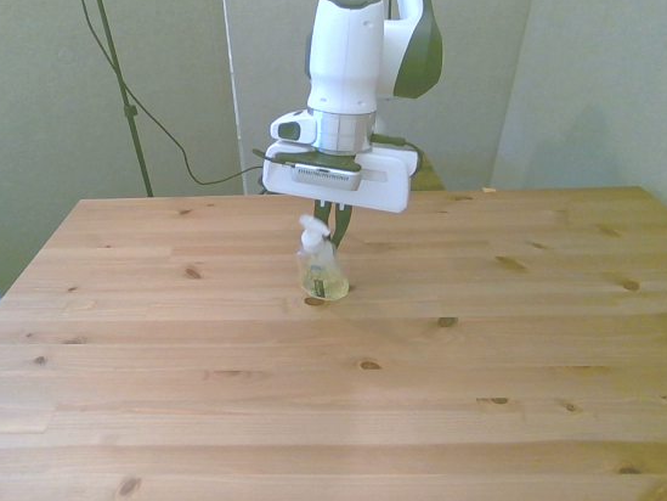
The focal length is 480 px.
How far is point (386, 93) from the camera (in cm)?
64.6
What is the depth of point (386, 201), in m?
0.612
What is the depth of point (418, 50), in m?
0.597
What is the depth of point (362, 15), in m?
0.518
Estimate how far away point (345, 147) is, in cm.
57.9
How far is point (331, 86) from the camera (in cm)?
55.4
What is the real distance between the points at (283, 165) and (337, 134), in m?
0.099
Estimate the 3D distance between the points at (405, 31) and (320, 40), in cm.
13.5
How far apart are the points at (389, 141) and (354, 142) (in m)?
0.048
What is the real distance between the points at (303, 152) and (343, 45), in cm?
14.2
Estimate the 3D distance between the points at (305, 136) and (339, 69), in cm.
9.2
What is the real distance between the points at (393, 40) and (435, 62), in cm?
6.1
